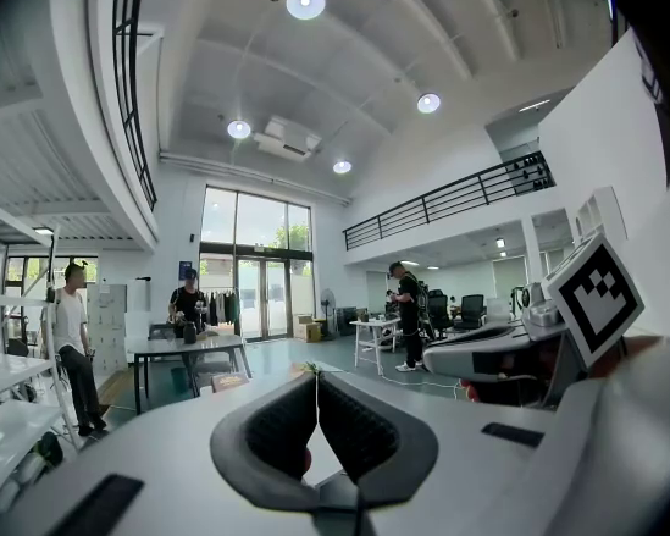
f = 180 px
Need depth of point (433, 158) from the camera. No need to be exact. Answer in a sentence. The z-distance from the camera to point (433, 158) is 442 cm.
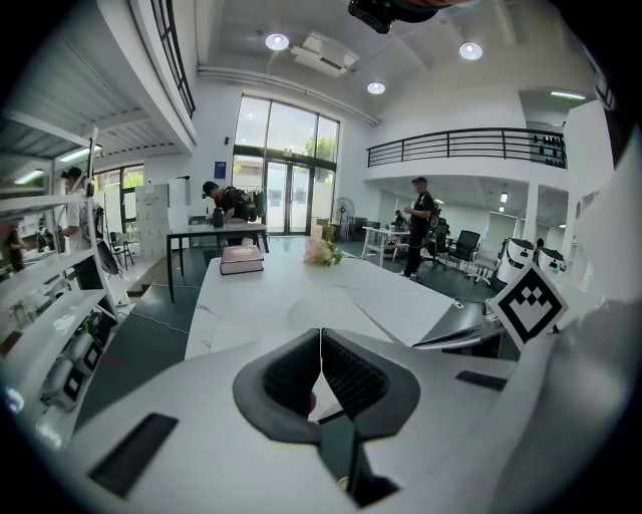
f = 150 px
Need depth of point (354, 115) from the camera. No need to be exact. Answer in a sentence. The z-distance from the camera to point (354, 115) is 451 cm.
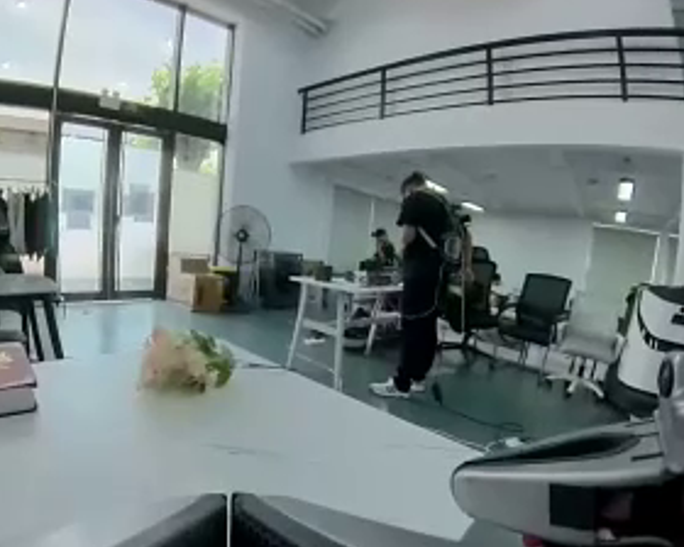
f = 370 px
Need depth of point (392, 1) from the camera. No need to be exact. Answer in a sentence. The z-distance from the camera to point (392, 1) is 505 cm.
